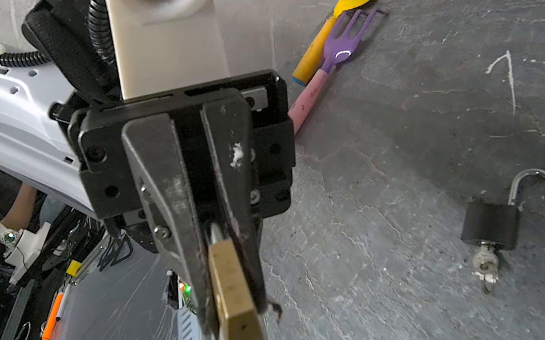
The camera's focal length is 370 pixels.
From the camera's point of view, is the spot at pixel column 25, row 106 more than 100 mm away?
yes
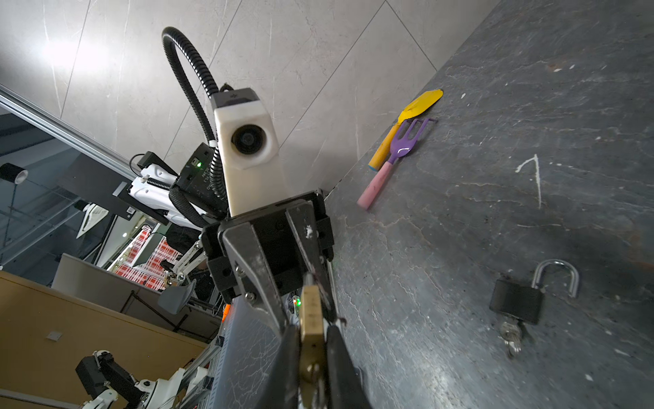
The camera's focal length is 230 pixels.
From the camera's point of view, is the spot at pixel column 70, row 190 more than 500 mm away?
yes
